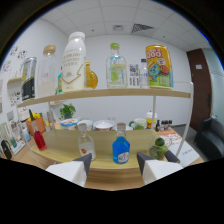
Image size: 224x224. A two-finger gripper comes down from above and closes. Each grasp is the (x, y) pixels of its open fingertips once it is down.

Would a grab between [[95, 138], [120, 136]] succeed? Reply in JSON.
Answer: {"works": false, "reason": "finger_hits_object"}

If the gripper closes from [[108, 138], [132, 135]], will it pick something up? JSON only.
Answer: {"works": true}

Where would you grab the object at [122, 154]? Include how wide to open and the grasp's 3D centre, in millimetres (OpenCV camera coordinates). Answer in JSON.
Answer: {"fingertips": [[112, 138], [130, 135]], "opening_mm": 41, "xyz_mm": [21, 53, 180]}

